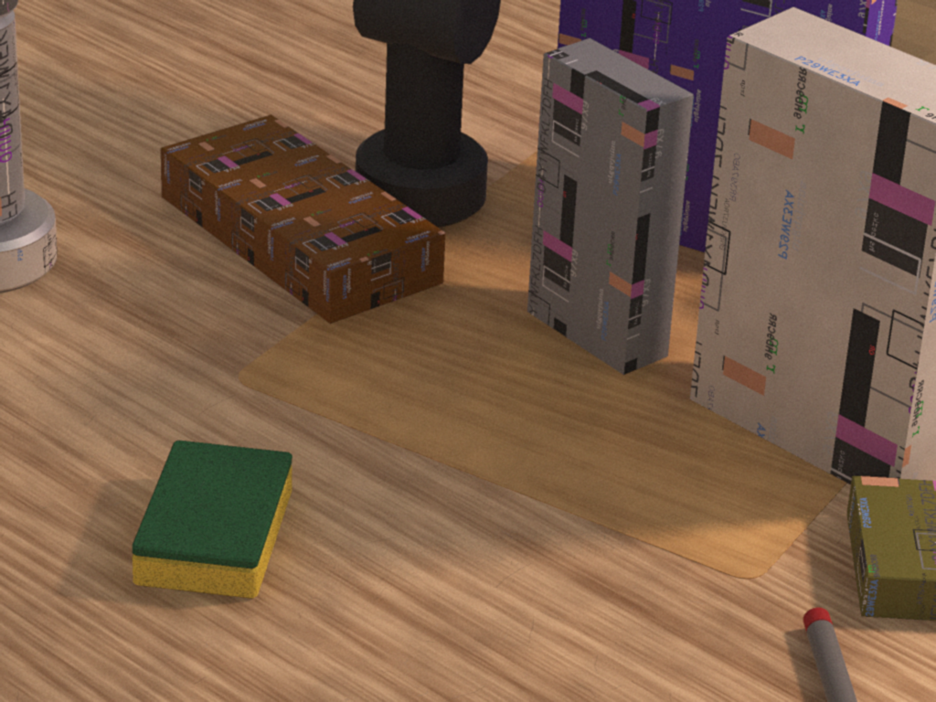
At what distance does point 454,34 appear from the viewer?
5.309 ft

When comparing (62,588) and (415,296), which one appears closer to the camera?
(62,588)

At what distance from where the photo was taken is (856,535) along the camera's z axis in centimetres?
140.6

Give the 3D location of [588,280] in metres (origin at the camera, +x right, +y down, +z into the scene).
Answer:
(0.070, -0.042, 1.555)

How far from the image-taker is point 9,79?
1561mm

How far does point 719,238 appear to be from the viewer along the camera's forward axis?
1473 mm

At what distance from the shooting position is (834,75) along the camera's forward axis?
4.523ft

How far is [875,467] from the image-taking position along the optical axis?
145.2 cm

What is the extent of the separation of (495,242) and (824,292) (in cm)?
30.9

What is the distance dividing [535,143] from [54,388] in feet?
1.416

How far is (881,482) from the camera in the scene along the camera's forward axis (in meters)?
1.430

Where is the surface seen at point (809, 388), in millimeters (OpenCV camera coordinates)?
(189, 20, 1466)

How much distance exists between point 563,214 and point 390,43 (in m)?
0.184

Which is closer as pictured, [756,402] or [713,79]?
[756,402]

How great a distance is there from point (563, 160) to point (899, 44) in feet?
7.589

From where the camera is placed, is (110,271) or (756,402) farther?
(110,271)

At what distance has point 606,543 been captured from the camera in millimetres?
1417

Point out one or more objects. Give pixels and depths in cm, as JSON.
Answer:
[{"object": "box", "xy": [303, 218], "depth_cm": 162.5}]
